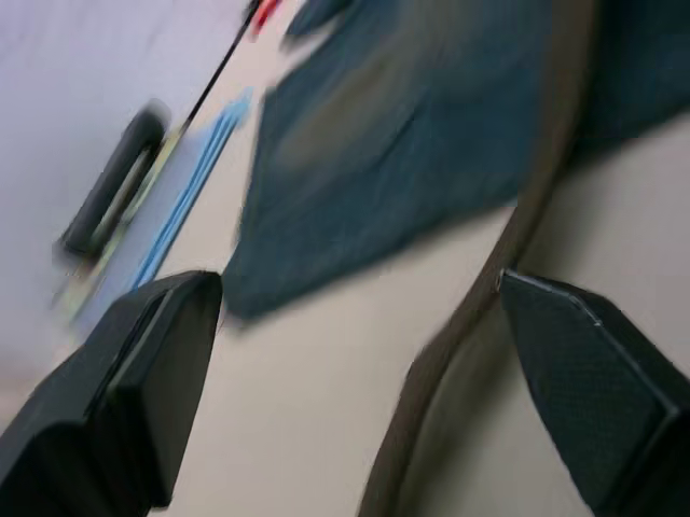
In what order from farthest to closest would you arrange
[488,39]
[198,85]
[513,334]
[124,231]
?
[198,85]
[124,231]
[488,39]
[513,334]

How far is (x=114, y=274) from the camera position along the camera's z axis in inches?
18.09

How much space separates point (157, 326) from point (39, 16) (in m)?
0.674

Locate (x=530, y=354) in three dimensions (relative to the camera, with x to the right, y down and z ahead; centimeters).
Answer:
(3.9, 2.0, 8.7)

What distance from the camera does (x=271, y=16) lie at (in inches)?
22.11

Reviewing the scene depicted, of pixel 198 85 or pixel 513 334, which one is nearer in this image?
pixel 513 334

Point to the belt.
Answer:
[455,330]

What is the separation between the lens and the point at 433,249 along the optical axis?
170 millimetres

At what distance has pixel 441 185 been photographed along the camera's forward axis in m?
0.176

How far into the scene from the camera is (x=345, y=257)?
0.202m

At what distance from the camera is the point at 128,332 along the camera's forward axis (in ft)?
0.214

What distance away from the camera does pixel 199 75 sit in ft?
2.131

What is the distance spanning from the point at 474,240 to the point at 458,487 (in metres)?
0.081

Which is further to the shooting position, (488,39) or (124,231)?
(124,231)

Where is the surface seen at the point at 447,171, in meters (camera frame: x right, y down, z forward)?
(0.044, -0.036, 0.176)

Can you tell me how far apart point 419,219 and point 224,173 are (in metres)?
0.295

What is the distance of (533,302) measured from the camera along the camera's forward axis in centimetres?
8.6
